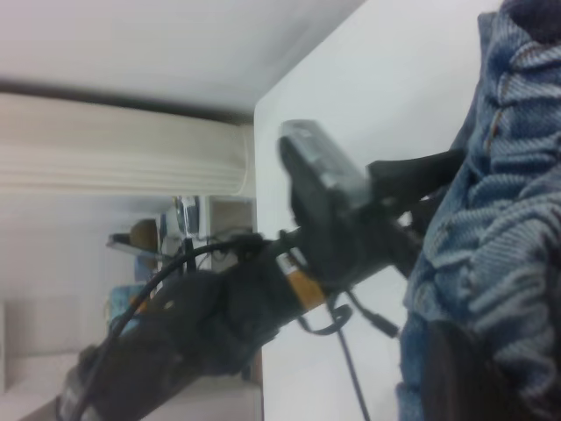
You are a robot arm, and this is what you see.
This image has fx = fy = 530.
Of the two, pixel (208, 122) and pixel (76, 47), which one is farther back? Tell me briefly.
=> Pixel (208, 122).
what is distance of pixel (307, 25) to the camera
Tell me briefly.
=> It's roughly 74.3 cm from the lens.
Find the depth of pixel (223, 178). Tell me briefly.
=> It's roughly 108.3 cm from the lens.
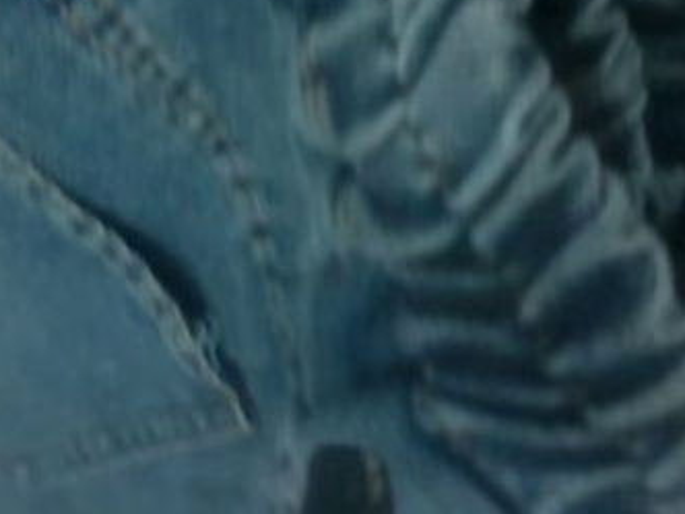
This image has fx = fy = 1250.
Of the two, pixel (91, 147) and pixel (143, 482), which one is farther back? Tell me briefly.
=> Pixel (143, 482).
what is distance of pixel (21, 223) to the camera
Tell me briefly.
=> It's roughly 24.8 cm from the lens.
Find the depth of pixel (194, 281). Tell me briefly.
=> It's roughly 23.6 cm from the lens.
